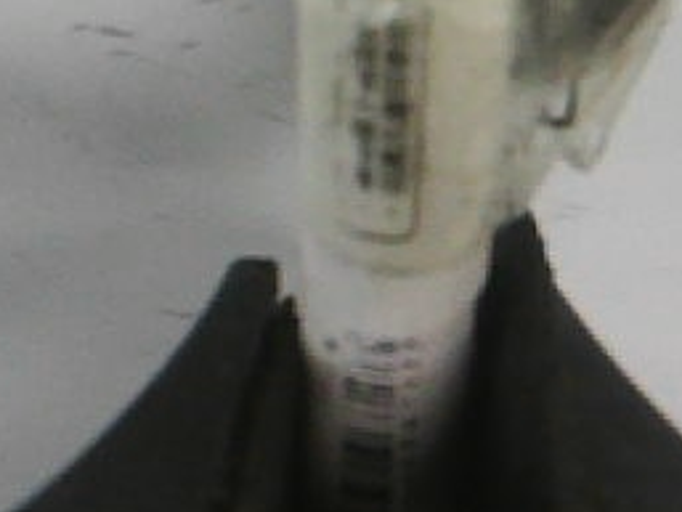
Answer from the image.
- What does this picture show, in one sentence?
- A blurry wrist-camera view of a whitish, tube-like object with dark printing between two black gripper fingers, over a light, scuffed surface.
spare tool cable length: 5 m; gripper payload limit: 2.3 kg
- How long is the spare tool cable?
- The spare tool cable is 5 m long.
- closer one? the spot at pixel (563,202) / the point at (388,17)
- The point at (388,17).
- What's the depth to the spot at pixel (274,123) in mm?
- Approx. 159mm.
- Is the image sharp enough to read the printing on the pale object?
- No, it's too blurry.
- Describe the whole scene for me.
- Two dark gripper fingers come up from the bottom of the frame, with a pale, tube-like object carrying dark printed markings between them. Something clear and shiny with a dark part is at the upper right. The background is a light grey-white surface with a few dark scuffs, and the image is blurry.
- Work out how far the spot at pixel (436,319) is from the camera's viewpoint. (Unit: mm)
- Approx. 104mm.
